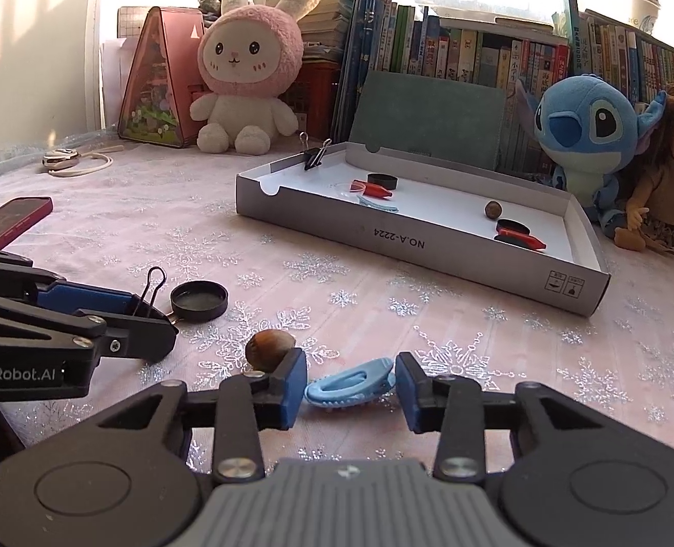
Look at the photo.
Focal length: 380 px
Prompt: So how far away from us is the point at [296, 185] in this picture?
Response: In this image, the depth of the point at [296, 185] is roughly 15.4 in.

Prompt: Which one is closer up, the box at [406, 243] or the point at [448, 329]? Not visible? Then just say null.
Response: From the camera's viewpoint, the closer of the box at [406, 243] and the point at [448, 329] is the point at [448, 329].

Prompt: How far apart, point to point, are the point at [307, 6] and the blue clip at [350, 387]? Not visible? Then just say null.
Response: The estimated distance from the blue clip at [350, 387] to the point at [307, 6] is 22.1 in.

